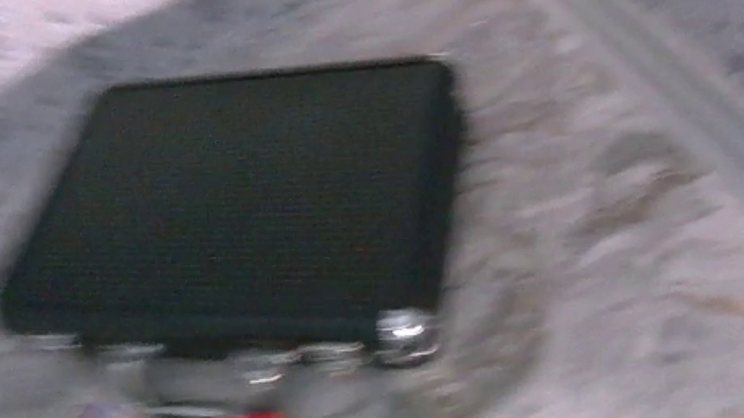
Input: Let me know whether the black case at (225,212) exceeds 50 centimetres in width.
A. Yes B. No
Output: B.
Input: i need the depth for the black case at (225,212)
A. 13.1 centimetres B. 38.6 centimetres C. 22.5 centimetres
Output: B.
